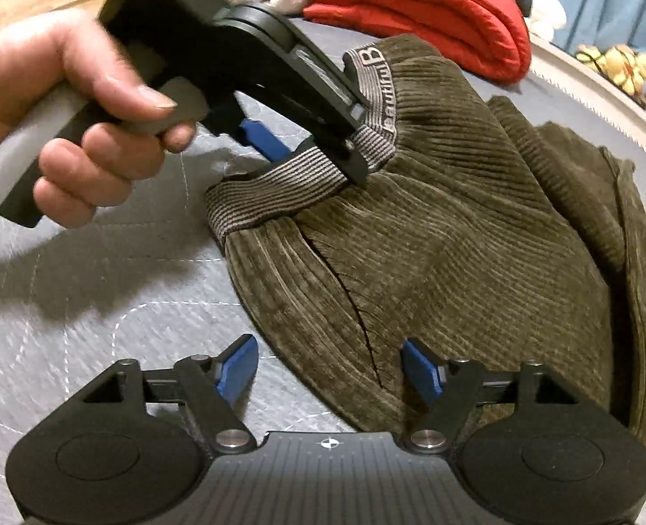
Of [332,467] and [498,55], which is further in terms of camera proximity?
[498,55]

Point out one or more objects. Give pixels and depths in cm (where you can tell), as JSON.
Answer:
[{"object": "pants", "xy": [422, 256]}, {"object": "folded red quilt", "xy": [422, 8], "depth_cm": 52.9}, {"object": "waistband", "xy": [281, 188], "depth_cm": 18.0}]

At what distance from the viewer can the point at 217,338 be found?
13.6 centimetres

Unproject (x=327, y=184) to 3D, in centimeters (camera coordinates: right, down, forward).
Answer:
(0.2, -4.4, 18.4)

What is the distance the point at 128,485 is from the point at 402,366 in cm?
11.3

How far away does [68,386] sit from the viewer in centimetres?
10.6

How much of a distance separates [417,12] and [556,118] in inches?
14.74

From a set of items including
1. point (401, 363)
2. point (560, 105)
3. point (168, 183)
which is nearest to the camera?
point (401, 363)

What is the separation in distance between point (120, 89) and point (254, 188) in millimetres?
96

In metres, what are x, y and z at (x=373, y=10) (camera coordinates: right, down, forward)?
(0.111, -0.575, 0.589)

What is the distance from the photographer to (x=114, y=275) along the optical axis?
0.146 m

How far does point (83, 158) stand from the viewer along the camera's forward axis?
108 mm

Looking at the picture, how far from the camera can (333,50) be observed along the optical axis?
48.0 cm

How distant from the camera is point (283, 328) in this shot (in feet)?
0.449

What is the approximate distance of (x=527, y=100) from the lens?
54.5 cm

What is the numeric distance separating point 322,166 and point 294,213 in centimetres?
3.5

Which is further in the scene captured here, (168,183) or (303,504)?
(168,183)

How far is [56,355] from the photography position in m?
0.113
